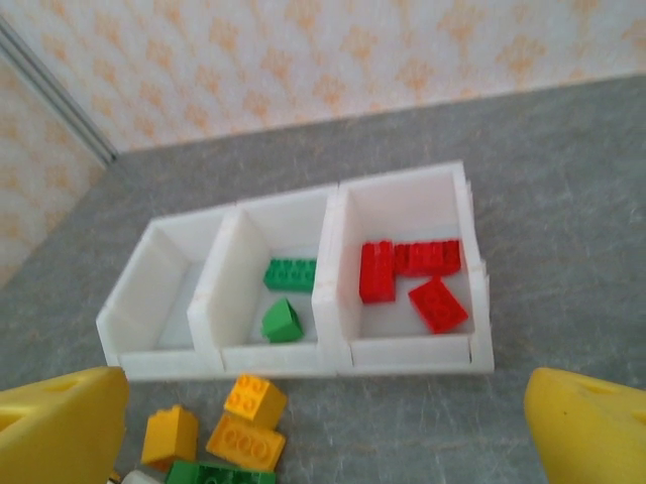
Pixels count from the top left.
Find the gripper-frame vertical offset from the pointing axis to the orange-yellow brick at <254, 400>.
Down 7.3 inches.
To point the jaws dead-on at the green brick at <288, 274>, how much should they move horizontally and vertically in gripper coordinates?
Left 1.7 inches and down 5.7 inches.
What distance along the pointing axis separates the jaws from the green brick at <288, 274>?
11.5 inches.
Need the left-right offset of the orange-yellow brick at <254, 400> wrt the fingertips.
Left 2.3 inches.
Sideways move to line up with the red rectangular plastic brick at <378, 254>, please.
Right 2.0 inches.
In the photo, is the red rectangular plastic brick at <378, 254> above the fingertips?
Yes.
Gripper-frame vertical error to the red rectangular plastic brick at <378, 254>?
Down 4.5 inches.
